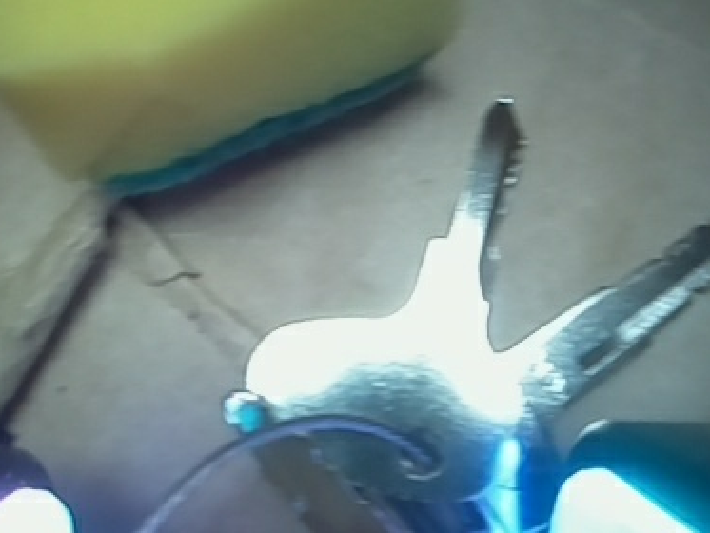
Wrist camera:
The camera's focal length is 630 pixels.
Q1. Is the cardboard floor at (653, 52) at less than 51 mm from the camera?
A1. no

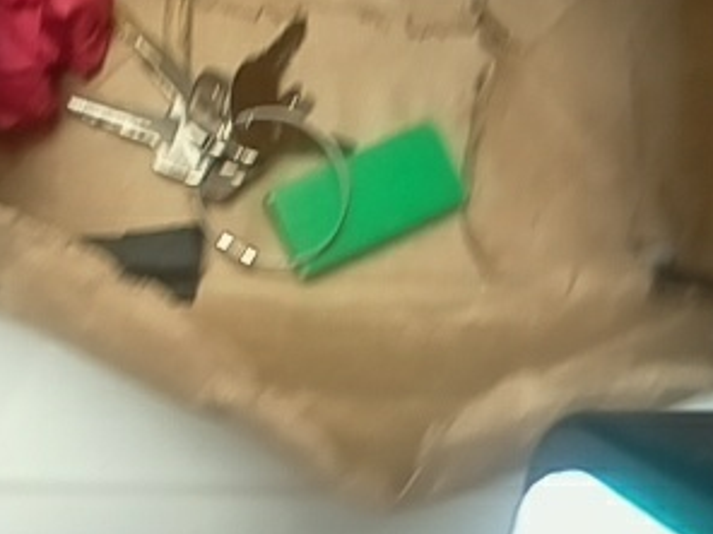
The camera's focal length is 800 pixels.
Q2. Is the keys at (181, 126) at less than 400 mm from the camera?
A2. yes

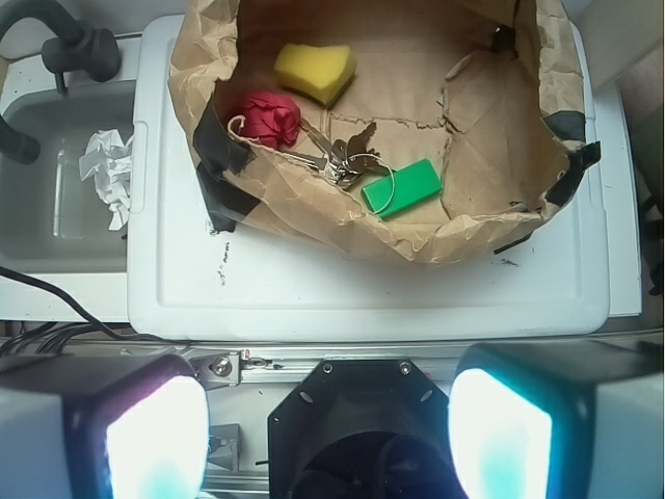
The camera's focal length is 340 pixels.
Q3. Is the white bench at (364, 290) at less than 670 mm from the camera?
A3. yes

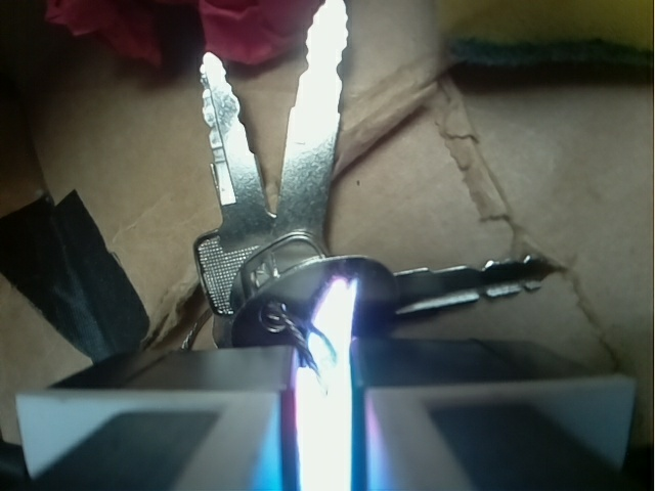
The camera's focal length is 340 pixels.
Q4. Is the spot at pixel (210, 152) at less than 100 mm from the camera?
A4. yes

